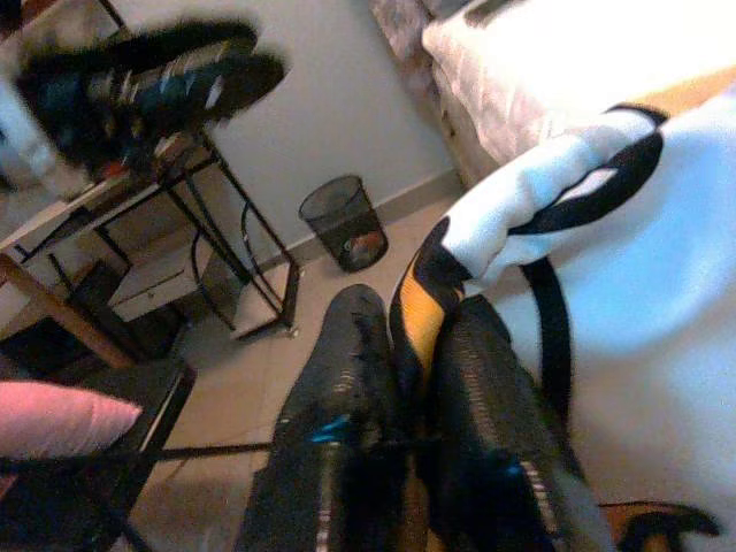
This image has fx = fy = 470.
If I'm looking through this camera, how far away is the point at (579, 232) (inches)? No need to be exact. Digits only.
3
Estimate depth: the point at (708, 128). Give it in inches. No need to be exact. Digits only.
3
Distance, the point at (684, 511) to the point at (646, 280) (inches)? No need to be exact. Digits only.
2
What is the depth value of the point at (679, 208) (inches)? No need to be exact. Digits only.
3
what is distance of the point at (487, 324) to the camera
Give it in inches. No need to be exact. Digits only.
3
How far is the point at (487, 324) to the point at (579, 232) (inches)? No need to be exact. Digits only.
1
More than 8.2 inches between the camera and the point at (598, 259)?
No
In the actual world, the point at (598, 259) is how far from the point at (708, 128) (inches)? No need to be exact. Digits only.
1
